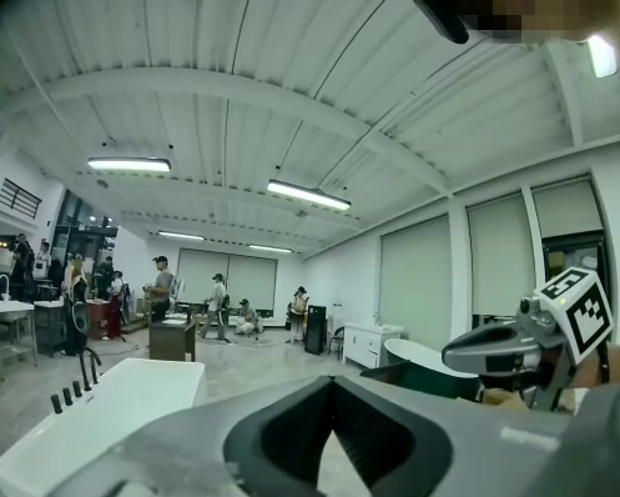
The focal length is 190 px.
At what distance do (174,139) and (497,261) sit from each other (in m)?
4.054

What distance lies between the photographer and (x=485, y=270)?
1.711 metres

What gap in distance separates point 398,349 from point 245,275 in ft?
15.758

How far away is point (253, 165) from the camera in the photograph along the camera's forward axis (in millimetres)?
2465

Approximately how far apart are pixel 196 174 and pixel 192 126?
987 mm

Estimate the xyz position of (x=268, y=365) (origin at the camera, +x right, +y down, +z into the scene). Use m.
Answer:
(-0.744, 1.971, 2.803)

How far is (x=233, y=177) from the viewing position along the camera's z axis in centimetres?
274.0

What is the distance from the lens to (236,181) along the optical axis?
2840 mm

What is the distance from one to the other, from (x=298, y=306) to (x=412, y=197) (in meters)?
3.481

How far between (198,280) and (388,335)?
5.412 m

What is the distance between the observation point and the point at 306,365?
114.71 inches

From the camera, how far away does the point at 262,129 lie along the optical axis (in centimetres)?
187.3

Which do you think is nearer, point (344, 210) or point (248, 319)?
point (344, 210)

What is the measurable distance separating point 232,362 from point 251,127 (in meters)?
3.418

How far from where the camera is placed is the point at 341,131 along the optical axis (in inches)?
63.27

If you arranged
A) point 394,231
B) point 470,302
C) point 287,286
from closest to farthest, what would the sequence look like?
point 470,302 < point 394,231 < point 287,286

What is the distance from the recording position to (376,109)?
1506 mm

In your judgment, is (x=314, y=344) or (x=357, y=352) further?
(x=314, y=344)

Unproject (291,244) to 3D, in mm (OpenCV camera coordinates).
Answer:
(-514, -125, 5175)

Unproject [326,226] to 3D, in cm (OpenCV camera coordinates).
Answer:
(37.6, -51.7, 440.4)

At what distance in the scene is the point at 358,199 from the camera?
3080 mm

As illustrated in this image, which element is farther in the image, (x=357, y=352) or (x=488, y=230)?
(x=357, y=352)

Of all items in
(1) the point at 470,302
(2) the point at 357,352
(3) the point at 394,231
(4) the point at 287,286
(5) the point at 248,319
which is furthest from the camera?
(4) the point at 287,286
